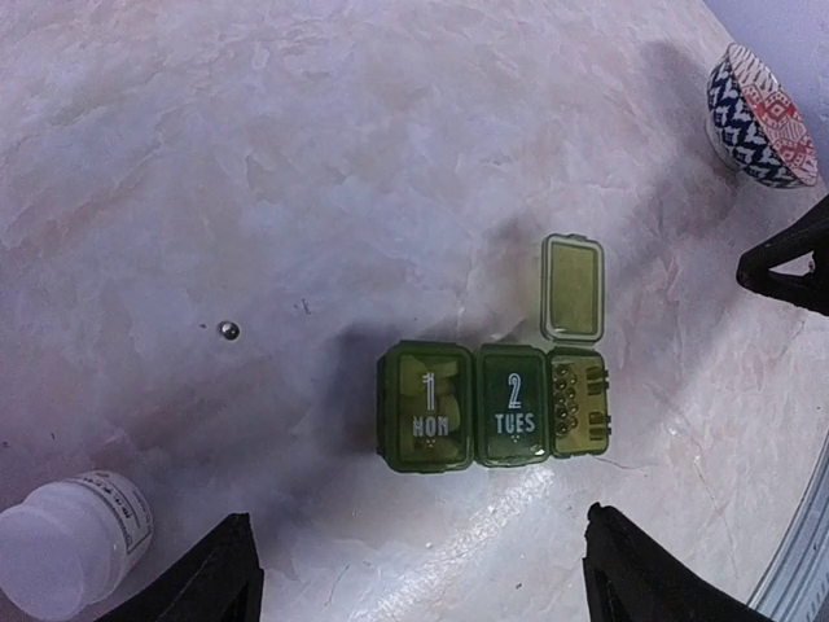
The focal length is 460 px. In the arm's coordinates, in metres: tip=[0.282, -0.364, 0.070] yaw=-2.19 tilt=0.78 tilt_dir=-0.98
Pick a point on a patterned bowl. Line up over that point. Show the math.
Patterned bowl: pixel (755, 126)
Going straight down, the gripper lands at: (365, 501)
Gap right in the image ≈ 0.225 m
Gap up in the image ≈ 0.186 m
Image right, in the arm's axes = (cos(yaw), sin(yaw)) = (cos(-2.19), sin(-2.19)) = (-0.580, -0.814)
Image up, in the arm's axes = (-sin(yaw), cos(yaw)) = (0.814, -0.580)
Move = gap right × image right + gap up × image up = 0.225 × (-0.580, -0.814) + 0.186 × (0.814, -0.580) = (0.021, -0.291) m
New position = tip + move = (0.282, -0.364) + (0.021, -0.291) = (0.303, -0.655) m
Length of the move = √(0.021² + (-0.291)²) = 0.292 m
Already lined up (within 0.02 m)? 0.292 ≥ 0.02, so no
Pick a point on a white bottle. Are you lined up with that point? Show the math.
White bottle: pixel (79, 531)
Going straight down, the gripper lands at: (365, 501)
Gap right in the image ≈ -0.080 m
Gap up in the image ≈ -0.003 m
Image right, in the arm's axes = (cos(yaw), sin(yaw)) = (cos(-2.19), sin(-2.19)) = (-0.580, -0.814)
Image up, in the arm's axes = (-sin(yaw), cos(yaw)) = (0.814, -0.580)
Move = gap right × image right + gap up × image up = -0.080 × (-0.580, -0.814) + (-0.003) × (0.814, -0.580) = (0.044, 0.067) m
New position = tip + move = (0.282, -0.364) + (0.044, 0.067) = (0.326, -0.297) m
Length of the move = √(0.044² + 0.067²) = 0.080 m
Lined up (within 0.02 m)? 0.080 ≥ 0.02, so no
